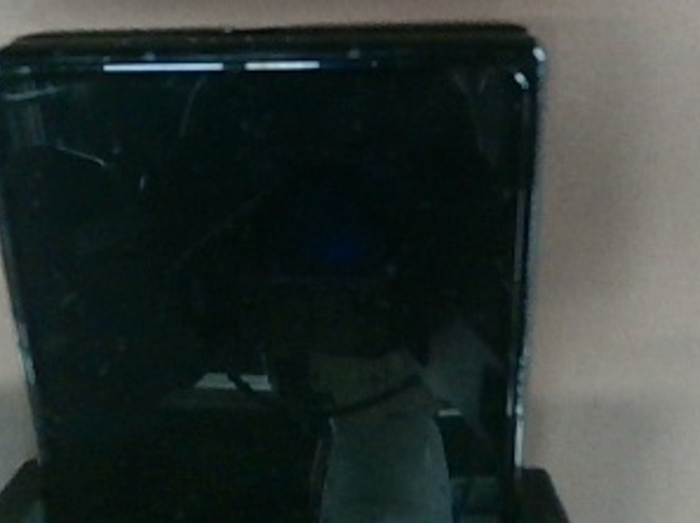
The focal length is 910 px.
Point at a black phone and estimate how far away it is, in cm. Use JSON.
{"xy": [266, 228], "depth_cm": 11.7}
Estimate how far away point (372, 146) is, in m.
0.113
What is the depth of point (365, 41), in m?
0.110
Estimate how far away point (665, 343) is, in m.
0.140
